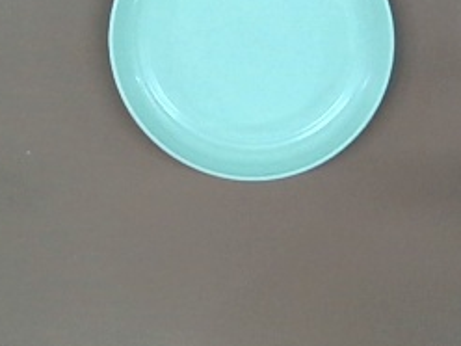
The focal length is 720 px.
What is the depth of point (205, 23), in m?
0.515
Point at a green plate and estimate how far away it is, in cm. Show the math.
Location: (253, 39)
Edges: (108, 40), (395, 40)
Size in pixels = 395 − 108 = 287 px
Actual size ≈ 19.9 cm
Depth = focal length × actual size ÷ size in pixels = 720 × 19.9 ÷ 287 = 49.9 cm
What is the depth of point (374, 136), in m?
0.541
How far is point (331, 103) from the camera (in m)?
0.528
